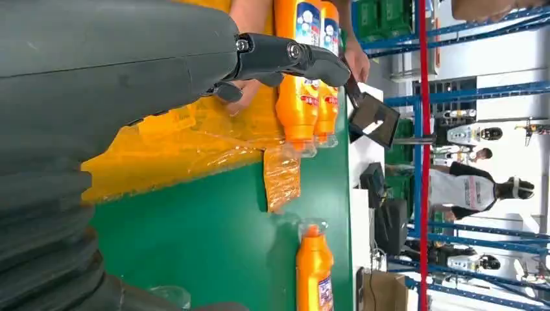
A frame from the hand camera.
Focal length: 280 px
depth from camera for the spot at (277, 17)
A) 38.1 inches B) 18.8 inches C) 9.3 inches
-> B
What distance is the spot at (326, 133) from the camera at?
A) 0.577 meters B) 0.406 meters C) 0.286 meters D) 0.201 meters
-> A
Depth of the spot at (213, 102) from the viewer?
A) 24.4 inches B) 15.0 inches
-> B
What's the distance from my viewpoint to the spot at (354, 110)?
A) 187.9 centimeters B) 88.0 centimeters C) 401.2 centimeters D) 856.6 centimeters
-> B
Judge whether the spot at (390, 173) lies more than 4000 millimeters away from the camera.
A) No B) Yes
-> A
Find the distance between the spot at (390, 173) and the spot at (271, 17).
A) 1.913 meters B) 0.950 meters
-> A
